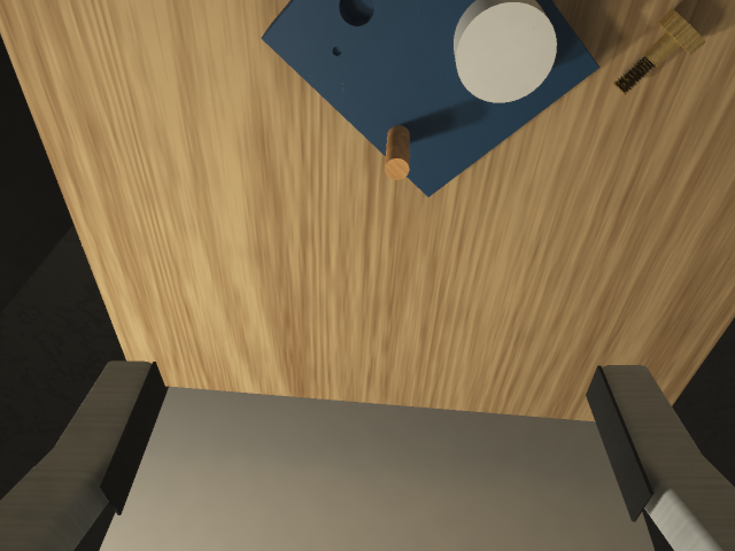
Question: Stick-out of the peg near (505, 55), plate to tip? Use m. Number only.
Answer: 0.03

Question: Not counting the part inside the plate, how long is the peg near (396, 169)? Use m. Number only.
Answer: 0.04

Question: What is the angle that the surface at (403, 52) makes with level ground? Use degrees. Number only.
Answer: 0

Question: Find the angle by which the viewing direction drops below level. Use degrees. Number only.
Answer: 49

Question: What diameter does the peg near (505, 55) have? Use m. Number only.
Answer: 0.05

